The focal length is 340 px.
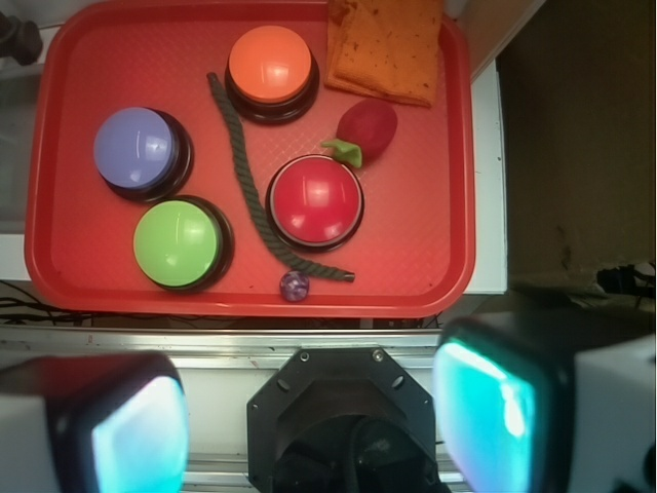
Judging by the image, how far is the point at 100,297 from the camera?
293 millimetres

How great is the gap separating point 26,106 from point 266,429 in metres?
0.382

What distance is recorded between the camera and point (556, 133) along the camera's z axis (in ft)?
1.004

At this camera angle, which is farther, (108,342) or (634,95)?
(108,342)

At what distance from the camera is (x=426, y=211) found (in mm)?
316

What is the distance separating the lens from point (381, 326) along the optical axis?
0.988ft

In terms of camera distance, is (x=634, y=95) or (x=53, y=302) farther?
(x=53, y=302)

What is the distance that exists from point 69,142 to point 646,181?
49.3 cm

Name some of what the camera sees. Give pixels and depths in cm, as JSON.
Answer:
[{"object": "bench", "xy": [221, 386], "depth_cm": 29.3}]

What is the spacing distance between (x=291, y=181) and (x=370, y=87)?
12.3 centimetres

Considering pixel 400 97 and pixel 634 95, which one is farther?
pixel 400 97

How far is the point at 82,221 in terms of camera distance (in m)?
0.305

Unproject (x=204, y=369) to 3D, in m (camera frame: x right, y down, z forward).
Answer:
(-0.094, 0.103, 0.293)

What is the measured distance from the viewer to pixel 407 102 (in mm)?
318

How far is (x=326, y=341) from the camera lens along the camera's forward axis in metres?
0.288

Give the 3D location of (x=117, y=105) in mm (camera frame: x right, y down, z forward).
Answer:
(-188, -141, 314)

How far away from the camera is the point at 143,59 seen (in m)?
0.318

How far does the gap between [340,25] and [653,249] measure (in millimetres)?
323
